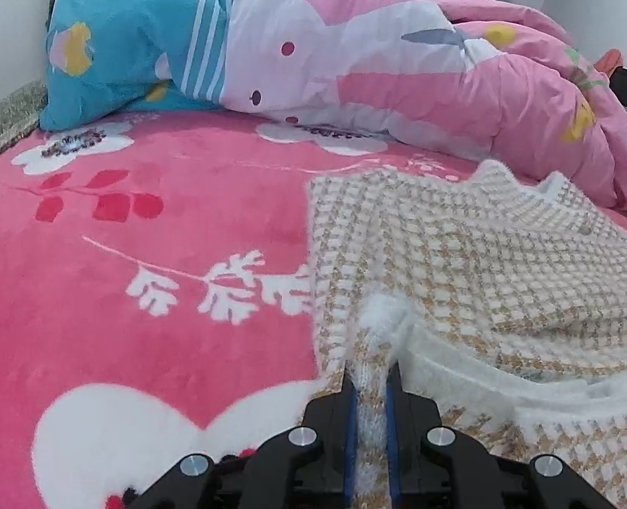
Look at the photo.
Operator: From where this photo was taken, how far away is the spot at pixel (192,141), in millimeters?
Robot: 447
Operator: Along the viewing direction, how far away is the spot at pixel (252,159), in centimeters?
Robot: 40.1
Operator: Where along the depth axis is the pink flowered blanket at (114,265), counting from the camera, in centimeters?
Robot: 22.5
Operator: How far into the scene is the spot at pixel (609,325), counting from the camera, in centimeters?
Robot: 16.7
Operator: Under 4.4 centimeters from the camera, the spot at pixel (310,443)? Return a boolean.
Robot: false
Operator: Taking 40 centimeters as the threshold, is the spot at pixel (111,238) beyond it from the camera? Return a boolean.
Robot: false
